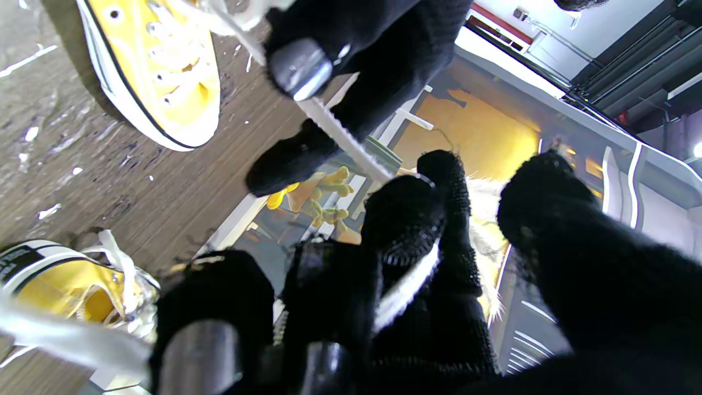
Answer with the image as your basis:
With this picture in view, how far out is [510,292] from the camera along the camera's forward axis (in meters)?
0.614

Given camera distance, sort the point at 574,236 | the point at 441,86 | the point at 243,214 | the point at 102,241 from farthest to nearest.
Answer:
the point at 441,86, the point at 243,214, the point at 102,241, the point at 574,236

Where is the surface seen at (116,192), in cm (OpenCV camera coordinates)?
(-22.4, -0.9, 28.8)

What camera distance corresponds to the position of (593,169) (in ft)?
2.494

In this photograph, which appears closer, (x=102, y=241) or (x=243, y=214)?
(x=102, y=241)

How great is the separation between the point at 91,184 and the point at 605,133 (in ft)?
3.599

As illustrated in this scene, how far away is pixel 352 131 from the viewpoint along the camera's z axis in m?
0.145

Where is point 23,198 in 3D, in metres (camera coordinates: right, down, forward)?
(-0.230, -0.003, 0.208)

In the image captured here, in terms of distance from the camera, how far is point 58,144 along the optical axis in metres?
0.209

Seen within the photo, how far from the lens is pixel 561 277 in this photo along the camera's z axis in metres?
0.061

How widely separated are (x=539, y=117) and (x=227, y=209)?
815 mm

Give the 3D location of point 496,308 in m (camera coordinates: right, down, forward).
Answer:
(0.296, 0.213, 0.599)

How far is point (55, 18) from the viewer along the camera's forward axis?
165 millimetres

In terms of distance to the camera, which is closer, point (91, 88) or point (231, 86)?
point (91, 88)

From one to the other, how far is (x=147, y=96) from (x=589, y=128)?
3.321ft

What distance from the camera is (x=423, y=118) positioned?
2.436ft

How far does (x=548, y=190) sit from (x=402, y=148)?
0.644 meters

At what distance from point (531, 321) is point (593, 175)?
1.404 ft

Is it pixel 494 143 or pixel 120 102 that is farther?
pixel 494 143

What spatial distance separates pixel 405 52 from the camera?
137 mm

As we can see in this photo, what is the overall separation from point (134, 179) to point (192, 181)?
0.321 feet

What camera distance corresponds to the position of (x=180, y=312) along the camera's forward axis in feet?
0.199

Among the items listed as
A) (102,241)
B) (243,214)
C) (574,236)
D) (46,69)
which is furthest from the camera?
(243,214)
